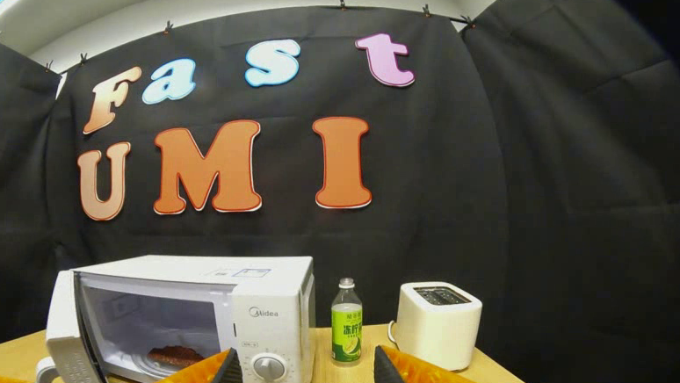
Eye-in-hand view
dist the surface at 382,268 to the surface at 291,369 (millimetres)? No need to be exact. Just the number. 494
So how far is the surface at 180,316 from the surface at 90,250 (millimetres)? No need to be exact. Just the number. 535
How far is the surface at 225,48 located from the surface at 210,344 (millimetres)? No need to be exact. Just the number. 997
What's the z-distance of the surface at 291,369 from the camera (millimetres)? No need to be exact. Just the number. 255
I'd like the distance from the camera to the surface at 180,316. Use millimetres. No need to be exact. Just the number. 471
What is the depth value of the surface at 228,93 (millimetres)? No need to be exact. Just the number. 761
What's the distance to the surface at 210,344 from the camera position (millimetres)? No need to be exact. Just the number. 416
